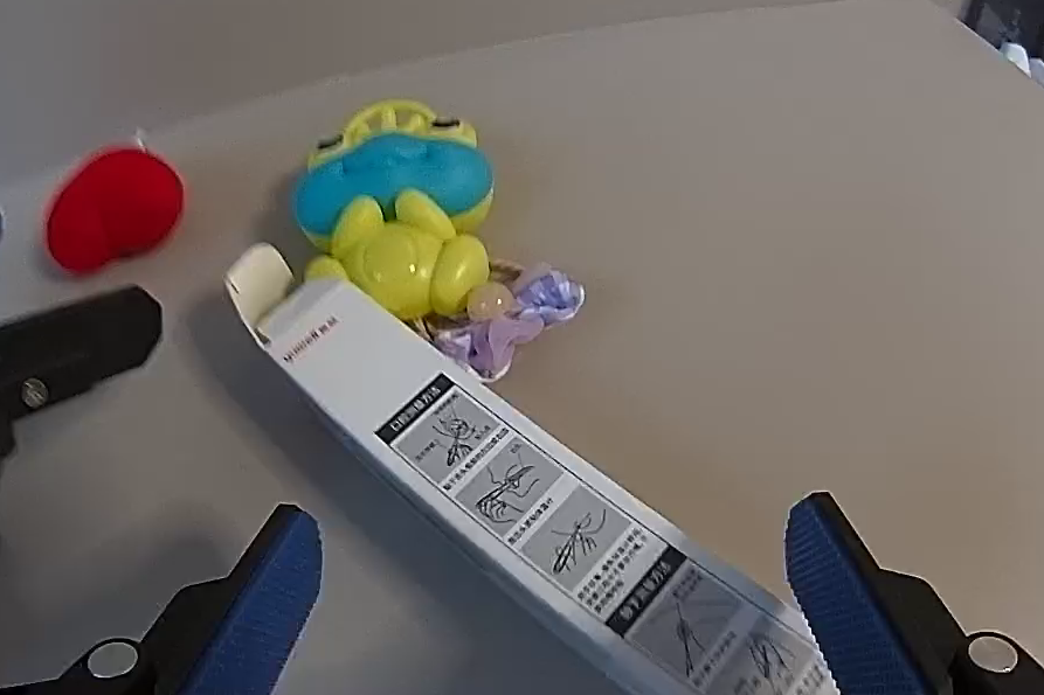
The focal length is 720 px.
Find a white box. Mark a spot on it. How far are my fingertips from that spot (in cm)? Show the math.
Where the fingertips would meet: pixel (554, 522), depth ≈ 12.9 cm
White box: pixel (721, 658), depth ≈ 10.9 cm
Ahead = object depth − fingertip depth = 10.9 − 12.9 = -2.0 cm
Right of the fingertips ≈ 2.8 cm
Down from the fingertips ≈ 2.0 cm
Distance = √(ahead² + right² + down²) = √((-2.0)² + 2.8² + 2.0²) = 4.0 cm
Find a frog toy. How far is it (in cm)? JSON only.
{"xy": [389, 199], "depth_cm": 17.8}
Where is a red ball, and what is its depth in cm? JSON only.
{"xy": [117, 209], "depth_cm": 18.6}
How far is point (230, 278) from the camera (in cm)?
16.2
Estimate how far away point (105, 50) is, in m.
0.208
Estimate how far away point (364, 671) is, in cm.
13.1
